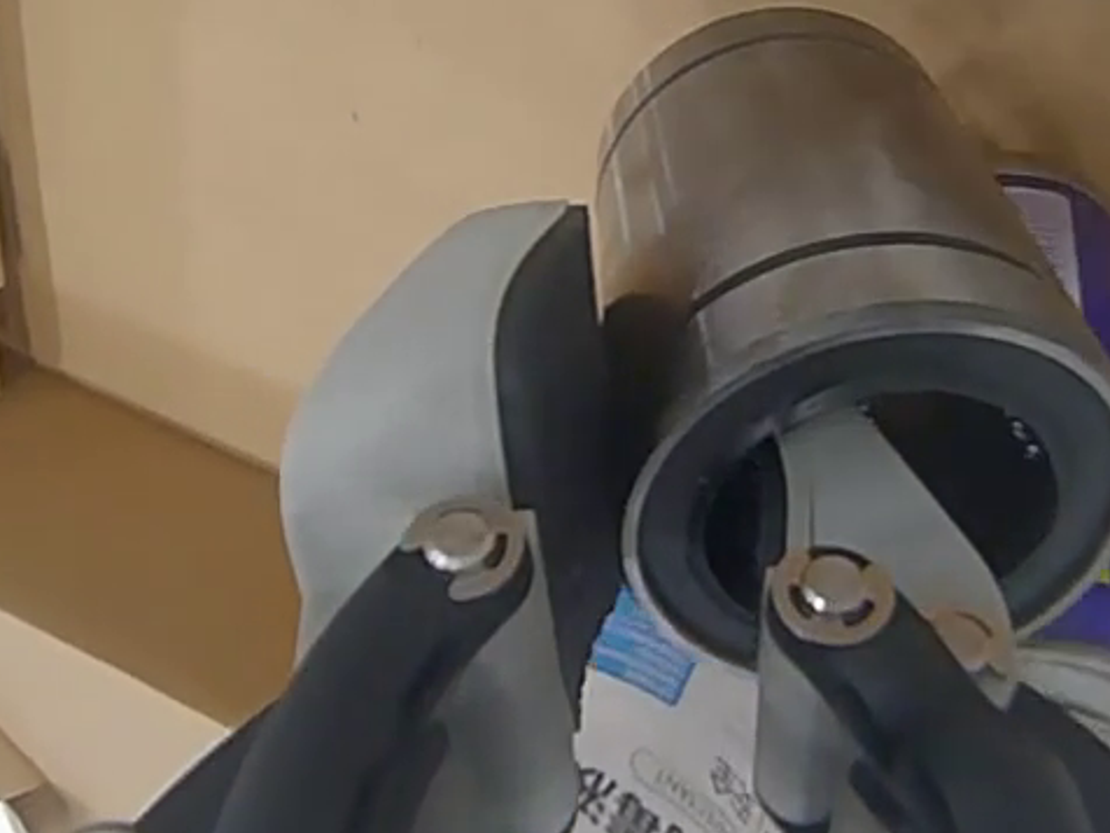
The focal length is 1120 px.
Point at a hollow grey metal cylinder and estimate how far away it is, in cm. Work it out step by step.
Position in the image: (801, 229)
Opposite edges: (614, 353), (1068, 298)
Span in the image = √((1068 - 614)² + (353 - 298)²) = 457 px
Physical span ≈ 4.7 cm
Depth = focal length × physical span / span in the image = 1120 × 4.7 / 457 = 11.5 cm
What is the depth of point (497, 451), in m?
0.104
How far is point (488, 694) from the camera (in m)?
0.091
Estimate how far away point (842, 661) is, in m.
0.088
